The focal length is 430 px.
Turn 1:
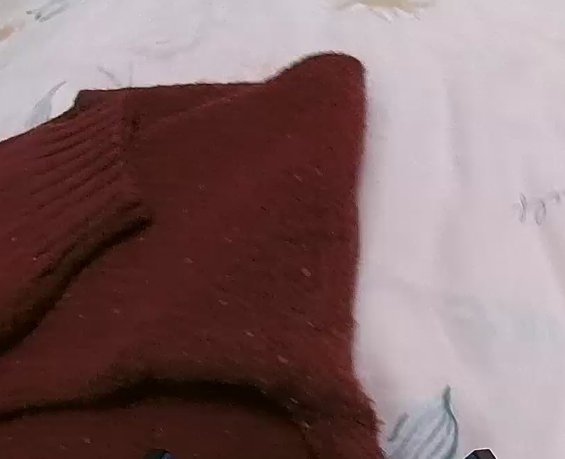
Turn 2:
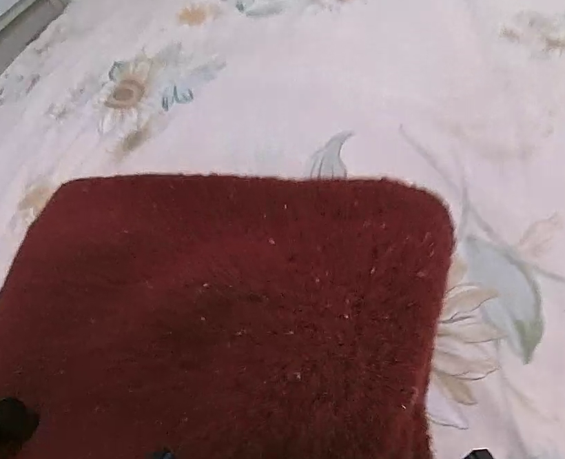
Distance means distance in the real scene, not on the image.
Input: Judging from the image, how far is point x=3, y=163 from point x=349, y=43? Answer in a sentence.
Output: It's about 43.2 cm.
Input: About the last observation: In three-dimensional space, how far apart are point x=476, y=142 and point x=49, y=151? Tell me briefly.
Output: Estimated: 42.3 cm.
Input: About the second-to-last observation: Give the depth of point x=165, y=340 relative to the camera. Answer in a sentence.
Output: Point x=165, y=340 sits about 14.7 cm away.
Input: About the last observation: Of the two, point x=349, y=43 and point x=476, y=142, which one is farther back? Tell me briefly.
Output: Point x=349, y=43.
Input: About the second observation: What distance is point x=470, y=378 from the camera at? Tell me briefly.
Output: Maybe 17.8 cm.
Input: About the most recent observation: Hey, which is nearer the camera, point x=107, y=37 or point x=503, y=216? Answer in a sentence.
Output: Point x=503, y=216 is in front.
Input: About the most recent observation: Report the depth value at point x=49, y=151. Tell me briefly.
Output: Close to 42.6 cm.
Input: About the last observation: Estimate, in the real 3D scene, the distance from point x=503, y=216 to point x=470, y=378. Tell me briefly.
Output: Estimated: 9.8 cm.
